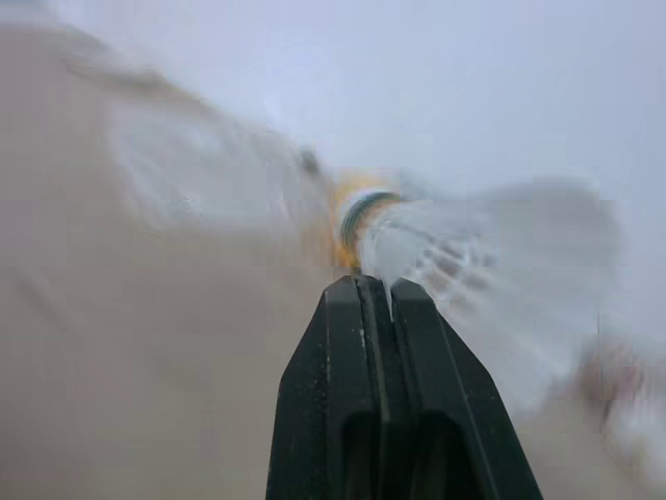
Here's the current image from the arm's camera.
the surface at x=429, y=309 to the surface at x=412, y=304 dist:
0.3 centimeters
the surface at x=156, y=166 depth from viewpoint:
44.1 centimeters
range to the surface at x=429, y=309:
7.6 centimeters
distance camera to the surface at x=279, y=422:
5.9 centimeters
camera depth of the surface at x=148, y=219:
36.3 centimeters
